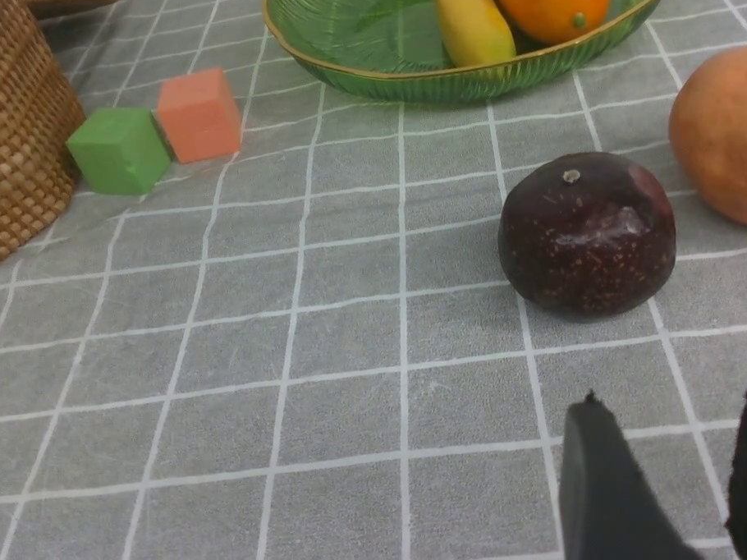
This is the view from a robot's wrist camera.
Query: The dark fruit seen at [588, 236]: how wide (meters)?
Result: 0.062
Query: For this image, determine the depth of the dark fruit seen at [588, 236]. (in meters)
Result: 0.255
